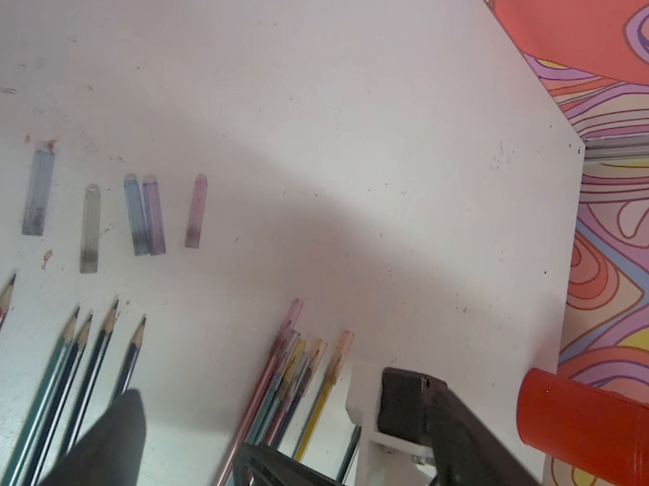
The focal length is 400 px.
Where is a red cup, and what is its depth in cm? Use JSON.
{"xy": [610, 435], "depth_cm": 49.5}
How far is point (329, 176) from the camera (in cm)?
37.2
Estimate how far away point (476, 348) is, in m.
0.52
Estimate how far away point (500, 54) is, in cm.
57.6
